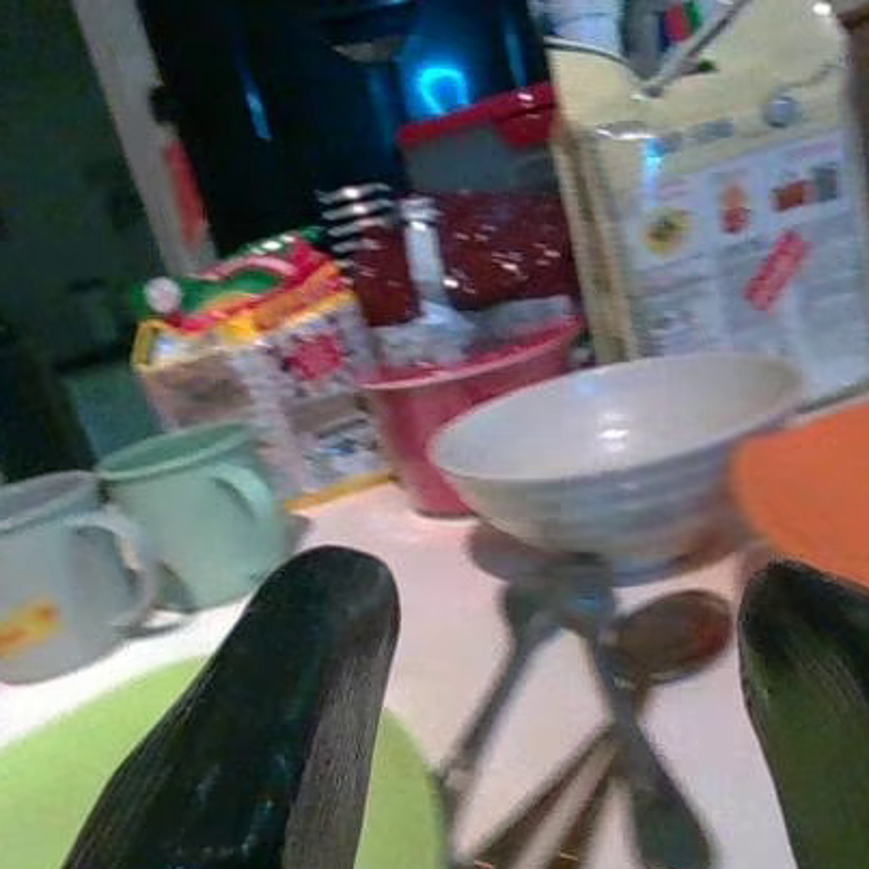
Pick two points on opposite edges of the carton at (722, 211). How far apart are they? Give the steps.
True size ≈ 15.4 cm
Opposite edges: (574, 233), (868, 191)
Apparent size = √((868 − 574)² + (233 − 191)²) = 297 px
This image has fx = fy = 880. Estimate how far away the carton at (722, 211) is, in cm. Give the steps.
Depth = focal length × true size ÷ apparent size = 880 × 15.4 ÷ 297 = 45.6 cm
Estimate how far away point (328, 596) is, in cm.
8.3
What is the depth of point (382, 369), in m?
0.537
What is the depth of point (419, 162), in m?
0.588
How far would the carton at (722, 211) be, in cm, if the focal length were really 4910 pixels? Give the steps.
Depth = focal length × true size ÷ apparent size = 4910 × 15.4 ÷ 297 = 254.6 cm
